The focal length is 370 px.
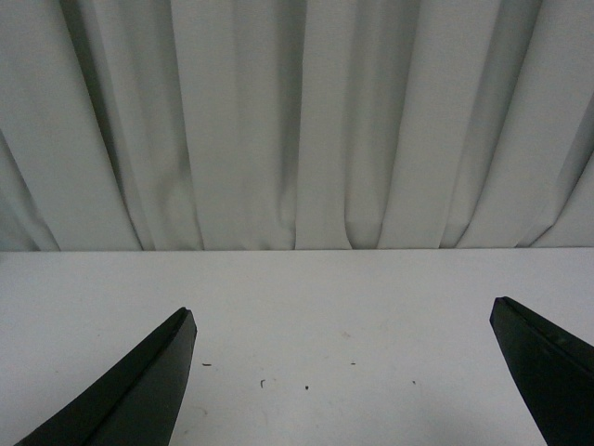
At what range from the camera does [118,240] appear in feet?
1.931

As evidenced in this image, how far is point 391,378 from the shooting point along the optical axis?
0.390 metres

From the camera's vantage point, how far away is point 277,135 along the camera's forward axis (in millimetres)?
475

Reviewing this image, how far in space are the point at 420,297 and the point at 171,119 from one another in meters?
0.405

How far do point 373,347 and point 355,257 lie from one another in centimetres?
18.1

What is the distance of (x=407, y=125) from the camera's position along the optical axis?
458 millimetres

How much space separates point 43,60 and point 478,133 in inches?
21.22

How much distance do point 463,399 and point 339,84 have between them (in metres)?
0.362

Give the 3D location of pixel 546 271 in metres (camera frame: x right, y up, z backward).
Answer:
(0.371, -0.066, -0.546)

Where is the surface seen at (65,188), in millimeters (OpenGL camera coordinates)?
(-330, 56, -521)

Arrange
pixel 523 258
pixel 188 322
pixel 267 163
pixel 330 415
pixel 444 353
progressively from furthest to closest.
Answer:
pixel 523 258 → pixel 267 163 → pixel 444 353 → pixel 330 415 → pixel 188 322

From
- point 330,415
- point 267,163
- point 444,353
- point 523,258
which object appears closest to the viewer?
point 330,415

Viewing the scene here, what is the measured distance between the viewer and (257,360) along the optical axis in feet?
1.359

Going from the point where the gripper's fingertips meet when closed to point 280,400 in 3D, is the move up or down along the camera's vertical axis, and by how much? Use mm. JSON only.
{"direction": "down", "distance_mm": 151}

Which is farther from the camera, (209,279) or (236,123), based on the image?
(209,279)

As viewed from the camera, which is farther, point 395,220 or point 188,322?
point 395,220

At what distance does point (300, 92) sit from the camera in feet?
1.484

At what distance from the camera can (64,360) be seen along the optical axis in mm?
416

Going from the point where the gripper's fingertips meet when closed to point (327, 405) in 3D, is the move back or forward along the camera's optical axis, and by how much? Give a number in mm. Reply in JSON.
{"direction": "forward", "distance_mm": 263}

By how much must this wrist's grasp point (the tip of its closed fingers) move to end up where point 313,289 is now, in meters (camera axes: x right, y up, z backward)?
(0.014, -0.064, -0.419)

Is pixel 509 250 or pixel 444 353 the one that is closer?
pixel 444 353

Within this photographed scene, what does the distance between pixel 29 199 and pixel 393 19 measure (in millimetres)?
559

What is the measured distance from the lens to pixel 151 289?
519mm

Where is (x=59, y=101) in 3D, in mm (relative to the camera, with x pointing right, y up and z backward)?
(-290, 154, -447)

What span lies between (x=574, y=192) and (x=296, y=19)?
0.457 meters

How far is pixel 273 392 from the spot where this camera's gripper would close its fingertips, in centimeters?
31.5

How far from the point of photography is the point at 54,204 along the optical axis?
0.540m
